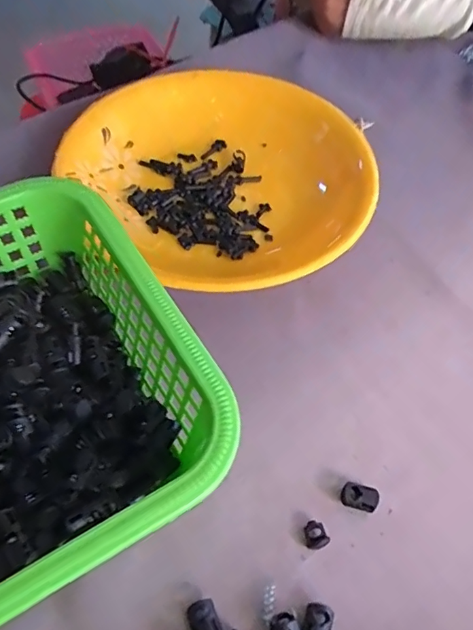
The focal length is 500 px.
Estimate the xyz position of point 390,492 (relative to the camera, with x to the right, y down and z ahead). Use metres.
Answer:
(0.091, 0.105, 0.298)

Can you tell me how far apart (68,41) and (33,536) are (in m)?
0.805

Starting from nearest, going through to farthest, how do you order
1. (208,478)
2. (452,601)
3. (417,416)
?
1. (208,478)
2. (452,601)
3. (417,416)

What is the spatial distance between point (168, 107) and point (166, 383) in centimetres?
27.8

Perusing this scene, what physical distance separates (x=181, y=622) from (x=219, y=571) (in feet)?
0.099

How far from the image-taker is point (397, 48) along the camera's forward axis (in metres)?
0.557

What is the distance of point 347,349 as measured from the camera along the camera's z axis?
356 millimetres

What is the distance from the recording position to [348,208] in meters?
0.376

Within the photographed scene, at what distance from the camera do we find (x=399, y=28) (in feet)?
1.642

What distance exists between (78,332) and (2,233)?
0.084m

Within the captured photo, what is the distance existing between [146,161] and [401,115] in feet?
0.918

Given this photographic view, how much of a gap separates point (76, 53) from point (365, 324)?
2.379 feet

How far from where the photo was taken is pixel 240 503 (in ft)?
0.947

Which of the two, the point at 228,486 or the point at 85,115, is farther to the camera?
the point at 85,115

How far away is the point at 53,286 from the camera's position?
0.332m

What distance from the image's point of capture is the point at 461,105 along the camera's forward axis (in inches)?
20.14

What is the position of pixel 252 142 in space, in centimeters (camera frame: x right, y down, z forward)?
(1.4, -15.5, 45.2)

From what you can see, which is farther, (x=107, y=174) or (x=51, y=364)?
(x=107, y=174)

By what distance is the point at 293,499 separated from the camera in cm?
29.3

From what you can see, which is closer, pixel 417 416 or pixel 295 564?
pixel 295 564

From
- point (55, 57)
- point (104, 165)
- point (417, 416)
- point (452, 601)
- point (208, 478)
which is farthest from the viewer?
point (55, 57)

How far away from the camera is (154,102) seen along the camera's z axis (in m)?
0.441

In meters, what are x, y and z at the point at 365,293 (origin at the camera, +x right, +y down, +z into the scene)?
(0.096, -0.016, 0.377)
